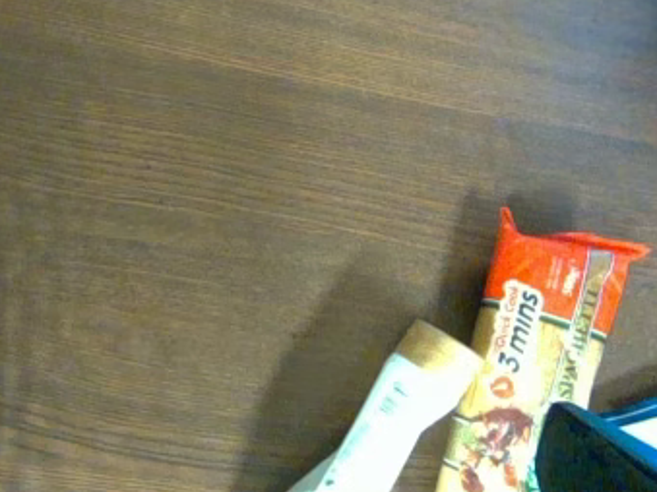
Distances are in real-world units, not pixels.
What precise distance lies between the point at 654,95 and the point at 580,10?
0.277ft

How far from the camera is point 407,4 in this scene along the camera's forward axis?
0.470 meters

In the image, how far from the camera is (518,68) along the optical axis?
485mm

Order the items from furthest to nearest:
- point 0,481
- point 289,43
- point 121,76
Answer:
point 289,43
point 121,76
point 0,481

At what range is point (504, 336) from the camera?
42.2 centimetres

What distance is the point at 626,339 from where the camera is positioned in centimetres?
48.3

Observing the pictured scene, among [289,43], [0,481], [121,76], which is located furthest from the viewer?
[289,43]

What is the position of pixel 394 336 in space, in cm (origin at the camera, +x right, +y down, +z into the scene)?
(4.3, 6.1, 44.4)

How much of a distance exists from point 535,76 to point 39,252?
378 mm

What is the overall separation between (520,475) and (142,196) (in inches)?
11.70

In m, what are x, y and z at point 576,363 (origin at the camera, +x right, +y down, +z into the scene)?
(0.153, 0.073, 0.425)

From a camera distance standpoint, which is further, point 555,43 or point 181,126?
point 555,43

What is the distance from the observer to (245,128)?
43.4 centimetres

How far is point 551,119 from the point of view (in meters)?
0.487

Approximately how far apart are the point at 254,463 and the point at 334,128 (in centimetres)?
23.4

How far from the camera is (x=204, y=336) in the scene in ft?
1.358

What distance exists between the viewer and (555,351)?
421 millimetres

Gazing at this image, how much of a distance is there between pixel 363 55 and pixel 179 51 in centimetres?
13.2

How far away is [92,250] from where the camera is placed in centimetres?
40.2

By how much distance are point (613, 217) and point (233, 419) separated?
1.013 feet

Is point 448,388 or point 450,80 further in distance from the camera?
point 450,80

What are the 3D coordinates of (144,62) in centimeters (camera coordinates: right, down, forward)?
(-12.8, -12.8, 42.1)

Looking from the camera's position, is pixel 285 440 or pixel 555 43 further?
pixel 555 43
